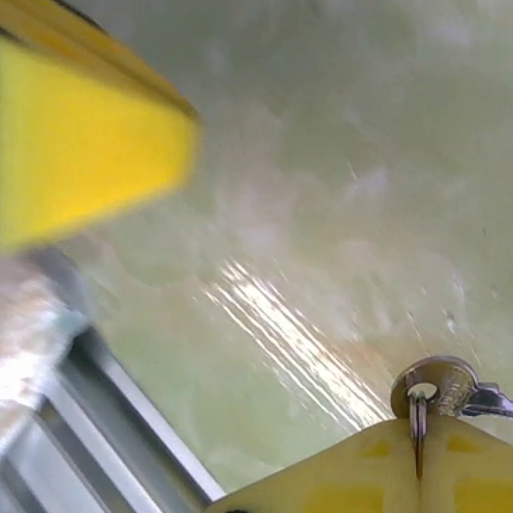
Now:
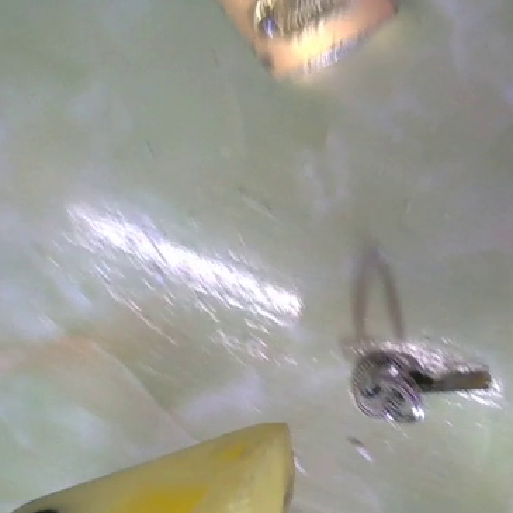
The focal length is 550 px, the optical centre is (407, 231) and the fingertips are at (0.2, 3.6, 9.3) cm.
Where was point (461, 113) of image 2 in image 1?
out of view
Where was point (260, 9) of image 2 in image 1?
out of view
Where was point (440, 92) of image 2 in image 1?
out of view
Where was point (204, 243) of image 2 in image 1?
[495, 311]
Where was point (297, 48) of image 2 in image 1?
out of view
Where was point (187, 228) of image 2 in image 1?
[487, 296]
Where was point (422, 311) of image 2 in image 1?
out of view
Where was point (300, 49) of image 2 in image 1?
out of view
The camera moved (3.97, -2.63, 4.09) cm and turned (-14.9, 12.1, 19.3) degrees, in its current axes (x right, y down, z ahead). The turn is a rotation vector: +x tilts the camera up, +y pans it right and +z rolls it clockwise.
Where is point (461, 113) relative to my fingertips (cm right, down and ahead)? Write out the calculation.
Same point in image 1: out of view, so can't triangulate
Estimated depth ≈ 12.3 cm
Right of the camera = (x - centre x) · depth / focal length = (461 - 407) · 12.3 / 550 = 1.2 cm
Down from the camera = (y - centre y) · depth / focal length = (113 - 231) · 12.3 / 550 = -2.6 cm
From the fingertips = (right, down, depth) - fingertips = (1.2, -2.6, 12.3) - (0.2, 3.6, 9.3) = (1.0, -6.2, 3.0) cm
Between the fingers? no
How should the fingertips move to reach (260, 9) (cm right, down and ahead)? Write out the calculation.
Same point in image 1: out of view, so can't triangulate
Estimated depth ≈ 10.3 cm
Right of the camera = (x - centre x) · depth / focal length = (260 - 407) · 10.3 / 550 = -2.8 cm
Down from the camera = (y - centre y) · depth / focal length = (9 - 231) · 10.3 / 550 = -4.2 cm
From the fingertips = (right, down, depth) - fingertips = (-2.8, -4.2, 10.3) - (0.2, 3.6, 9.3) = (-3.0, -7.8, 1.0) cm
Between the fingers? no
